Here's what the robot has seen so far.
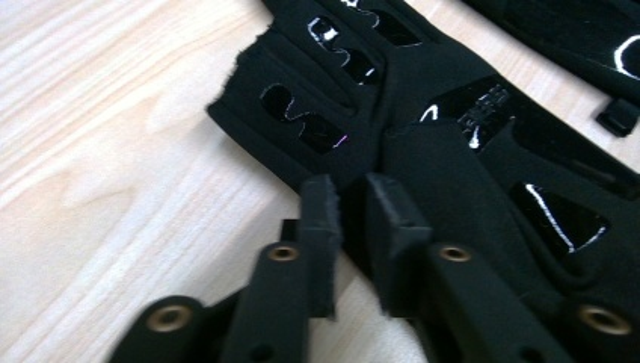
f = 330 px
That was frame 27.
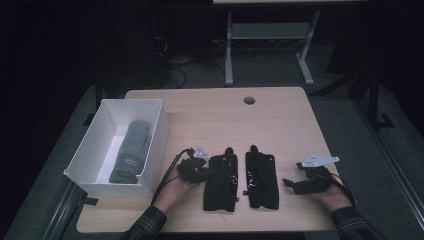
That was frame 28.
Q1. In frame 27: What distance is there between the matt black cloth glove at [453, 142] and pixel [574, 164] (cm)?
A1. A string stretched from the matt black cloth glove at [453, 142] to pixel [574, 164] would measure 4.3 centimetres.

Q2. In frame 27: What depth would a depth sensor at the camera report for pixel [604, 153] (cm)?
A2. Pixel [604, 153] is at a depth of 11.4 centimetres.

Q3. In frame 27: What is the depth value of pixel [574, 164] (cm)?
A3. Pixel [574, 164] has a depth from the camera of 11.1 centimetres.

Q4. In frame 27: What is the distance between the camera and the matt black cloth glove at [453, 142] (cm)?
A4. From where the picture was taken, the matt black cloth glove at [453, 142] is about 11.1 centimetres away.

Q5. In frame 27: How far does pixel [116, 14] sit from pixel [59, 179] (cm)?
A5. Straight-line distance, pixel [59, 179] to pixel [116, 14]: 7.4 centimetres.

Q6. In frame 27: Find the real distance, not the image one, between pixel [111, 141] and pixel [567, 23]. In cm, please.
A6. The estimated distance from pixel [567, 23] to pixel [111, 141] is 19.9 centimetres.

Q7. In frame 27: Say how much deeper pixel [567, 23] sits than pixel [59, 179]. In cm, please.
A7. How much farther pixel [567, 23] is than pixel [59, 179] from the camera: 3.3 centimetres.

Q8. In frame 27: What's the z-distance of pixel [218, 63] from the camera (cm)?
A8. The estimated depth of pixel [218, 63] from the camera is 13.4 centimetres.

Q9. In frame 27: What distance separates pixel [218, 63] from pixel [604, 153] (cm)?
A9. The distance separating pixel [218, 63] and pixel [604, 153] is roughly 14.8 centimetres.

